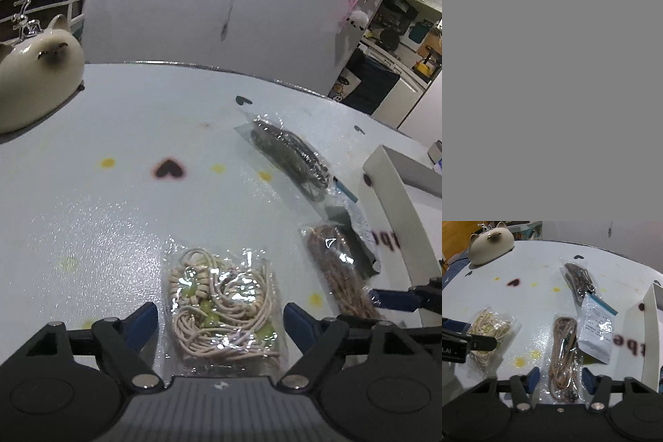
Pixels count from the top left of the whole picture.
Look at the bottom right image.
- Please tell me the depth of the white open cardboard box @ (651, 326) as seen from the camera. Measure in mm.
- 167 mm or so.
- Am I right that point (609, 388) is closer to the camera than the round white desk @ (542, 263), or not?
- yes
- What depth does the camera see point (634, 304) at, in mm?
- 225 mm from the camera.
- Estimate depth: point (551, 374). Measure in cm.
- Point (551, 374) sits about 15.0 cm away.
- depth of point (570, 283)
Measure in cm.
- It's roughly 25.8 cm from the lens.
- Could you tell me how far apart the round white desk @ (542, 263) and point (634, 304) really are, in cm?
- Roughly 25.3 cm in a straight line.
